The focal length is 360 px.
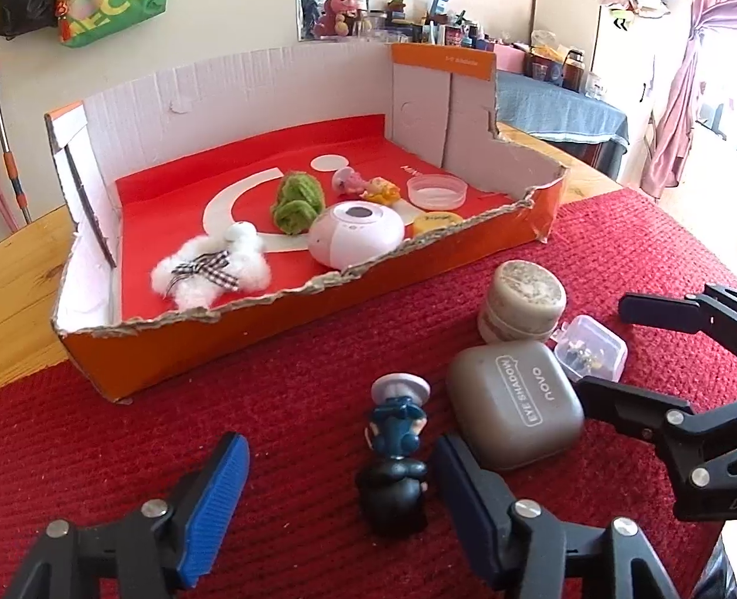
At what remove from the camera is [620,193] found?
13.24 inches

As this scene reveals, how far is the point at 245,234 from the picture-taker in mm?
174

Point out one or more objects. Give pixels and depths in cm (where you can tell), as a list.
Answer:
- clear lid (437, 192)
- green plush (296, 201): 19.2 cm
- round white jar (525, 302): 13.3 cm
- grey eye-shadow case (516, 406): 11.2 cm
- clear plastic box (590, 347)
- orange cardboard box (281, 321): 14.1 cm

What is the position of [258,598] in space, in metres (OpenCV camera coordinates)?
(-0.032, 0.089, 0.076)

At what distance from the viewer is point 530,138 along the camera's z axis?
1.520 feet

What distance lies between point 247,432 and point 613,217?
0.343 meters

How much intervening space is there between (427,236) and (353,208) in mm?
65

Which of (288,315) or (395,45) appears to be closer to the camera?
(288,315)

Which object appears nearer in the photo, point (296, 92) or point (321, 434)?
point (321, 434)

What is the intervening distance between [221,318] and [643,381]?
7.69 inches

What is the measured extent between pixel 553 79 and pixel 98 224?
66.93 inches

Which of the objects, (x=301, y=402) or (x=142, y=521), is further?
(x=301, y=402)

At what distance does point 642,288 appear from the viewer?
0.200 m

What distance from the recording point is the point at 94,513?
8.5cm

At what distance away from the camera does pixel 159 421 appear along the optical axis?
118 millimetres

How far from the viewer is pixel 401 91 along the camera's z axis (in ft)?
0.995

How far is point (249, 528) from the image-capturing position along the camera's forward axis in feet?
0.304

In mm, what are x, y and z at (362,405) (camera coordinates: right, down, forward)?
(-2, 39, 130)
